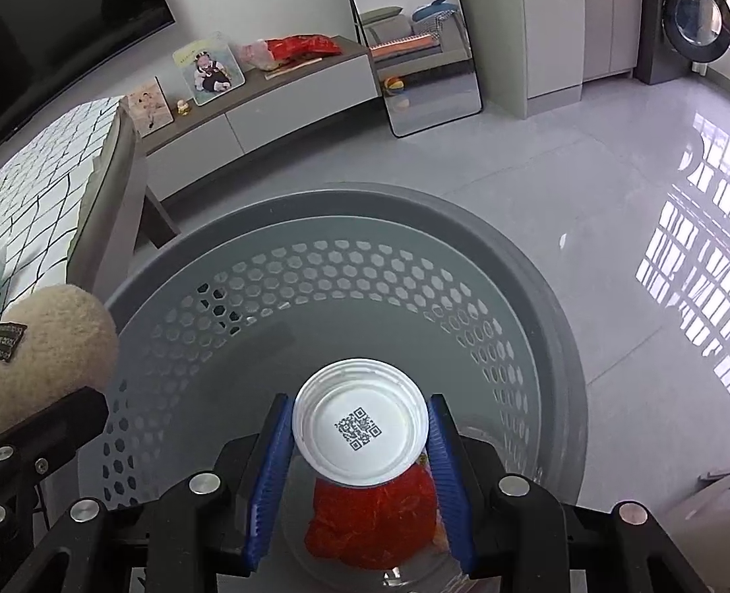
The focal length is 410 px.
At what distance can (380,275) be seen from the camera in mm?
262

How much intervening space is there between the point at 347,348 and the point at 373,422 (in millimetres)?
202

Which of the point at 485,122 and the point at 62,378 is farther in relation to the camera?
the point at 485,122

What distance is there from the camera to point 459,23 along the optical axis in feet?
4.172

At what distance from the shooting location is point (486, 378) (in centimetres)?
22.7

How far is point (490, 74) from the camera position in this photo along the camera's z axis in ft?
4.689

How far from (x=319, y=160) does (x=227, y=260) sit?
4.378 feet

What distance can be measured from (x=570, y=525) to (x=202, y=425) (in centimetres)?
27.6

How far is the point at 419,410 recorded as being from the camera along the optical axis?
0.121 metres

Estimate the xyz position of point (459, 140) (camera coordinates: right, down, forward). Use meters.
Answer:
(0.353, -0.580, 1.406)

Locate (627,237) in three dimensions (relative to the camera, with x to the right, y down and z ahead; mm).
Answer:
(767, -181, 1001)

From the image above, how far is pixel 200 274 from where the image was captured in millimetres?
250

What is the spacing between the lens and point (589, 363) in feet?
2.672

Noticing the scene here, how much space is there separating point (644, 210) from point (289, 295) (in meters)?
1.243

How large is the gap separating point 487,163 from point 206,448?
1.287m

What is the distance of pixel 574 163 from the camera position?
1.226 m

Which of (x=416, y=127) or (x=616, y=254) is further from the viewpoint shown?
(x=416, y=127)

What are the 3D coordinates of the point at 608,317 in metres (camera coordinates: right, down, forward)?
(0.601, 0.046, 0.871)

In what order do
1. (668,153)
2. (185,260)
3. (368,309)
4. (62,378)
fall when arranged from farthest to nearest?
(668,153)
(368,309)
(185,260)
(62,378)

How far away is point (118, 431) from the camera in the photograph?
8.04 inches

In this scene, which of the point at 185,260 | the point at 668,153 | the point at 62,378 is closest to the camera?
the point at 62,378

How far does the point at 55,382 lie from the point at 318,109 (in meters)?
1.405
